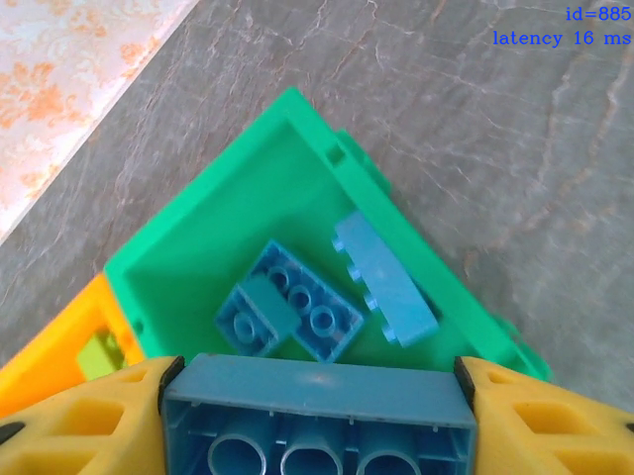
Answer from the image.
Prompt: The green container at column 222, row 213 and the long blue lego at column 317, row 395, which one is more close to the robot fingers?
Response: Looking at the green container at column 222, row 213 and the long blue lego at column 317, row 395, the one closer to the robot's fingers is the long blue lego.

